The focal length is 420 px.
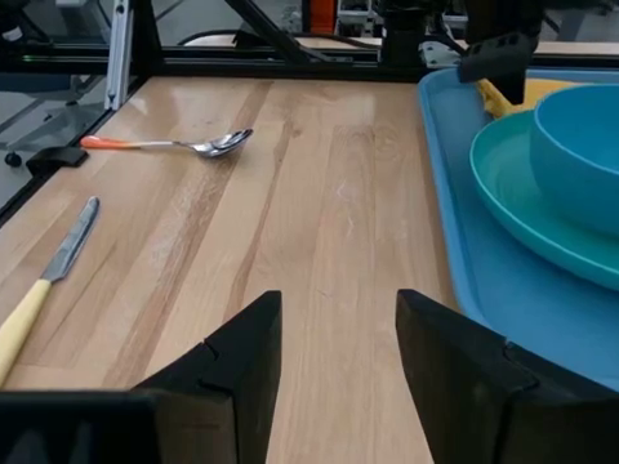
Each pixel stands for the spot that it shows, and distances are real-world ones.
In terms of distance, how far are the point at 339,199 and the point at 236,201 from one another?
0.094 meters

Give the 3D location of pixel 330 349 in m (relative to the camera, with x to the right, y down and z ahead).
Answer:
(0.013, 0.074, 0.263)

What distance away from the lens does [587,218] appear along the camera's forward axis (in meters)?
0.297

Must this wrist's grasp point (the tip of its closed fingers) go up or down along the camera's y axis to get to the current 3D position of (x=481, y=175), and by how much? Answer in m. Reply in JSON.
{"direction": "up", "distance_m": 0.069}

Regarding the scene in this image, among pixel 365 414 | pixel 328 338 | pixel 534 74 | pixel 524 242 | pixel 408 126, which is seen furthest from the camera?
pixel 534 74

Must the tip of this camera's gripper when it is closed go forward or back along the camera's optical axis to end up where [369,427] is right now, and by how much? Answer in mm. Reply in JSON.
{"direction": "forward", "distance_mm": 118}

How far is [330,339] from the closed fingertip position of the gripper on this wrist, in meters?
0.168

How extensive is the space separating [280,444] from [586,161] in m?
0.250

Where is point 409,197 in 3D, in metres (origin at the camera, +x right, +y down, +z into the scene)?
(0.090, -0.031, 0.382)

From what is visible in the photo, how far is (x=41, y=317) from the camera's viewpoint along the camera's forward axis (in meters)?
0.283

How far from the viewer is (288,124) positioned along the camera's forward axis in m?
0.490

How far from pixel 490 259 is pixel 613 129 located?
6.48 inches

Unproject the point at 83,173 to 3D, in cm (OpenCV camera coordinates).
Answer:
(-23.0, -6.0, 41.7)

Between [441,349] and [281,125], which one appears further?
[281,125]

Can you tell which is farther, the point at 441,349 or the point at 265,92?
the point at 265,92

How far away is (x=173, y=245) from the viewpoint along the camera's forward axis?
336mm

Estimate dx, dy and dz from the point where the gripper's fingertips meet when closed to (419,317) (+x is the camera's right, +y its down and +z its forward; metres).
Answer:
(0.016, -0.001, -0.021)

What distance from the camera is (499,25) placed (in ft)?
1.261

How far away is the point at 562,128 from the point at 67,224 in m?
0.428

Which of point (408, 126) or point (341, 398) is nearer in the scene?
point (341, 398)

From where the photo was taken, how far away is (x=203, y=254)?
32.8 cm

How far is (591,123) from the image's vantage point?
1.163 ft

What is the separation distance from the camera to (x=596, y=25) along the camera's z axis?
338.6cm

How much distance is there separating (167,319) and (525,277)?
256mm

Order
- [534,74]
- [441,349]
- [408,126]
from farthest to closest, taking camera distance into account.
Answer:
[534,74]
[408,126]
[441,349]

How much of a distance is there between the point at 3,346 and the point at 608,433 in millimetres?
312

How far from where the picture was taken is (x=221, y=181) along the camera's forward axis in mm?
405
